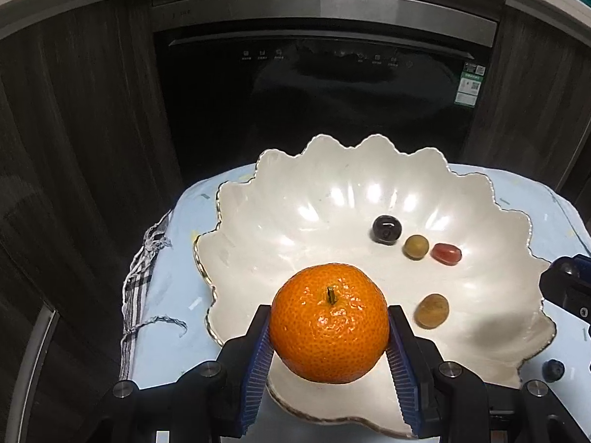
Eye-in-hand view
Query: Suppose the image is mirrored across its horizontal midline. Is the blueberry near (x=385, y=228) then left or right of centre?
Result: Right.
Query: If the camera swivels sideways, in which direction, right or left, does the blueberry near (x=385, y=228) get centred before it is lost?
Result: Right.
